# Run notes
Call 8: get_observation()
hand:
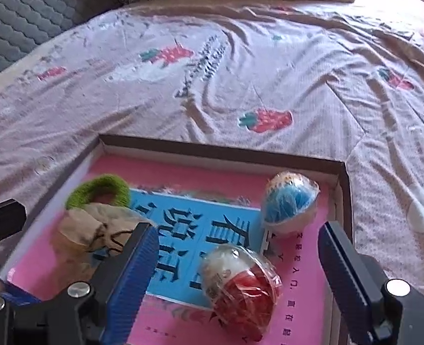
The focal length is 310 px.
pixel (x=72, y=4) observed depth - 0.94 m
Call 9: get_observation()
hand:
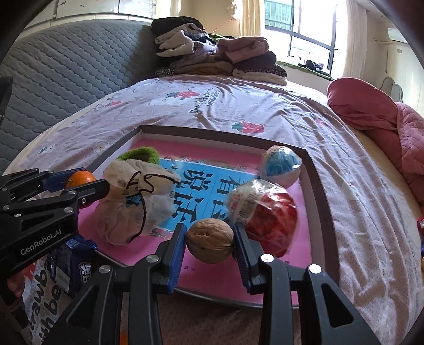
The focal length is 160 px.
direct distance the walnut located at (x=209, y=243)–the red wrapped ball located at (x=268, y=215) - 0.05 m
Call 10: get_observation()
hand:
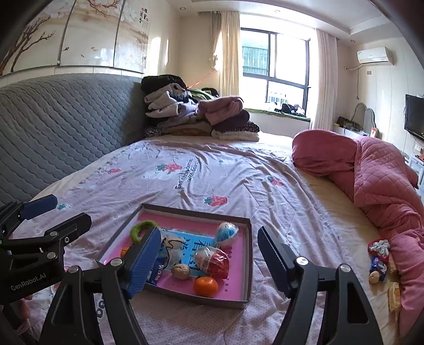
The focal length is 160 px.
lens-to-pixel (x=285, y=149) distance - 1.09 m
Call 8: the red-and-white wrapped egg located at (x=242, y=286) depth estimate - 0.19 m
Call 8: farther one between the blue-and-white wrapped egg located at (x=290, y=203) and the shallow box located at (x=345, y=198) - the shallow box
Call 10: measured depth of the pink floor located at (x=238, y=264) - 0.30 m
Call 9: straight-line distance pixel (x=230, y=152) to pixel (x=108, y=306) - 0.25 m
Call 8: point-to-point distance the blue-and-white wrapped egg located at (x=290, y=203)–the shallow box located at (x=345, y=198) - 0.08 m
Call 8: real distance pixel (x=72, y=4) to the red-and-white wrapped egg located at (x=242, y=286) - 1.15 m
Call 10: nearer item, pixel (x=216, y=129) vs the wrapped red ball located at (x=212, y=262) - the wrapped red ball located at (x=212, y=262)
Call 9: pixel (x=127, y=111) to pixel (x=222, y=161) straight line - 0.36 m
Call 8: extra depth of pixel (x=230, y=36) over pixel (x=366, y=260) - 0.55 m
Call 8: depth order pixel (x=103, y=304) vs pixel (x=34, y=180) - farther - pixel (x=34, y=180)
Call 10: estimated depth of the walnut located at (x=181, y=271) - 0.26 m
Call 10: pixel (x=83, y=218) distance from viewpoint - 0.11 m
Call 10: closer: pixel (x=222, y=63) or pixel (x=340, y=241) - pixel (x=340, y=241)
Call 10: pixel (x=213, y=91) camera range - 2.41 m
